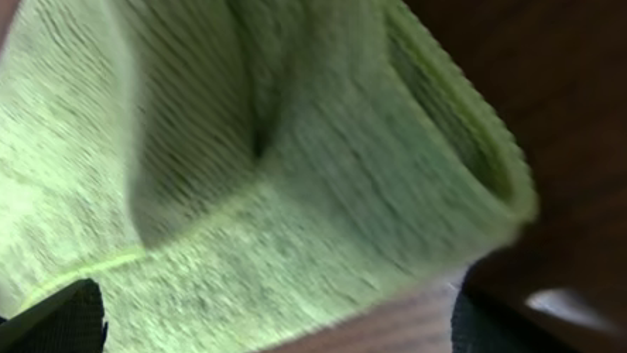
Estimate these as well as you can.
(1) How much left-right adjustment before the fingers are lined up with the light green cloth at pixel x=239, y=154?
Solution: 0.8 cm to the left
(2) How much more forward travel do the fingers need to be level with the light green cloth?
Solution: 1.6 cm
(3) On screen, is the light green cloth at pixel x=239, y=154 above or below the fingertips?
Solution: above
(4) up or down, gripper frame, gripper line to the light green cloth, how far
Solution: 3.0 cm up
